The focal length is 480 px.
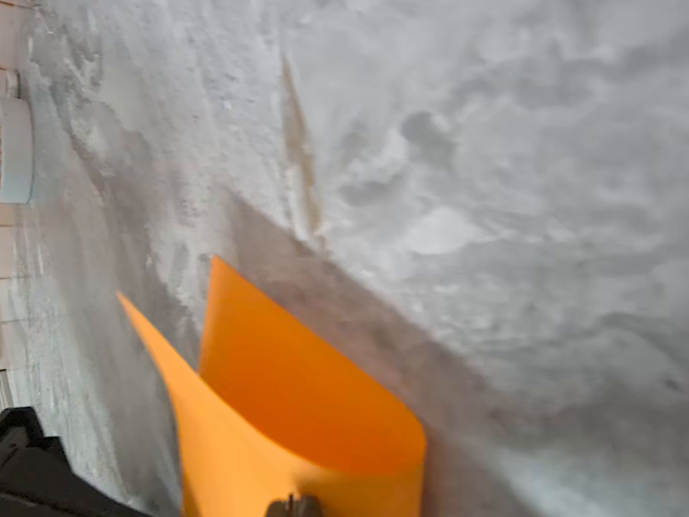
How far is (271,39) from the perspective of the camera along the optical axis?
0.447 ft

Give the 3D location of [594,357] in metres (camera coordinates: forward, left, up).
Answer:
(0.078, -0.038, -0.014)

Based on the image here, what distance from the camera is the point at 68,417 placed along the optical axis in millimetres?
346

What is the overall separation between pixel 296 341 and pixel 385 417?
34mm

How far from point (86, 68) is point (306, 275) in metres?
0.236

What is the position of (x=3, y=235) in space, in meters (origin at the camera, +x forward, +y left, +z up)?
(0.576, 0.437, 0.027)

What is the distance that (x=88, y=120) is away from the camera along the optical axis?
27.5 centimetres

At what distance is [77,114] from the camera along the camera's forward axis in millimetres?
295

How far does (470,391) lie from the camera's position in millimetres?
95

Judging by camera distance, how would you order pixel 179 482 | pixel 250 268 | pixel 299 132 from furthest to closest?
pixel 179 482 > pixel 250 268 > pixel 299 132

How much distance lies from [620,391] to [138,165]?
206 mm

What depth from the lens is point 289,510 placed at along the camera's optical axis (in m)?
0.089

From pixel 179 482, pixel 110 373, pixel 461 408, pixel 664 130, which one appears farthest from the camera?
pixel 110 373

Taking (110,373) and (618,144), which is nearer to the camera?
(618,144)

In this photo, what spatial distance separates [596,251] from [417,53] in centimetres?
5.0

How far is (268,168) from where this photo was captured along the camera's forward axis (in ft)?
0.458

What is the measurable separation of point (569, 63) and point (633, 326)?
3.8cm

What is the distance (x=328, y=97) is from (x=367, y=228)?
33 mm

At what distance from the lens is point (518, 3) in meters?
0.084

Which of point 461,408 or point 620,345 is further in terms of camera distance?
point 461,408

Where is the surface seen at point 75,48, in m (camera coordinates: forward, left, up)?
(0.293, 0.174, 0.125)

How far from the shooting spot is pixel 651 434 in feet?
0.241

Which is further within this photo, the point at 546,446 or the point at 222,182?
the point at 222,182
